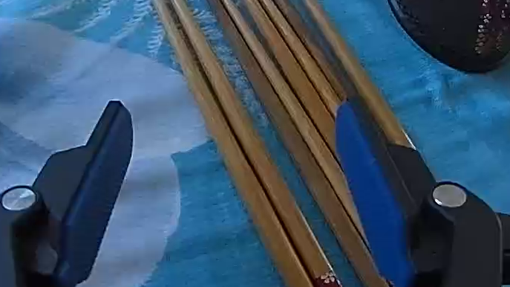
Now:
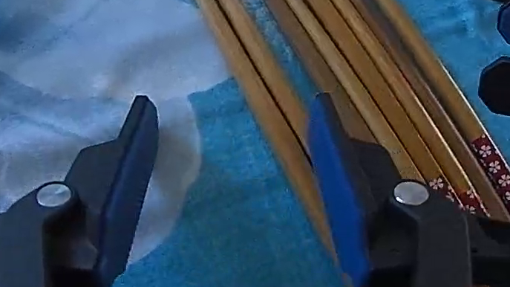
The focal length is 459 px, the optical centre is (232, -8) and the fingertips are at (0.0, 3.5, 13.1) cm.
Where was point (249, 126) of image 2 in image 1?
[225, 185]
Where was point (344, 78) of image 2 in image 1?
[314, 145]
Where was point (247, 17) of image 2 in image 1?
[228, 84]
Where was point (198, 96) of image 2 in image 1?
[180, 155]
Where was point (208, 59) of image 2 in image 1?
[191, 122]
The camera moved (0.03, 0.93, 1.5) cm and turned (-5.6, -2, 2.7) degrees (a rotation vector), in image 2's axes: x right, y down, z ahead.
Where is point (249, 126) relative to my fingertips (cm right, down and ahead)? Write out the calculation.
Match in image 1: (225, 185)
Lens distortion: too large to triangulate
Depth ≈ 13.1 cm
Right of the camera ≈ 0.5 cm
Down from the camera ≈ 4.0 cm
From the fingertips = (right, down, depth) − fingertips = (0.5, 4.0, 13.1) − (0.0, 3.5, 13.1) = (0.5, 0.5, 0.0) cm
If I closed now, would that point be between the fingertips? yes
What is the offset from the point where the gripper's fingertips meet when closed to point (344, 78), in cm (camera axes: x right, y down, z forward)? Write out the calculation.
Match in image 1: (314, 145)
Lens distortion: too large to triangulate
Depth ≈ 14.2 cm
Right of the camera ≈ 3.6 cm
Down from the camera ≈ 2.8 cm
From the fingertips = (right, down, depth) − fingertips = (3.6, 2.8, 14.2) − (0.0, 3.5, 13.1) = (3.6, -0.7, 1.1) cm
If I closed now, would that point be between the fingertips? maybe
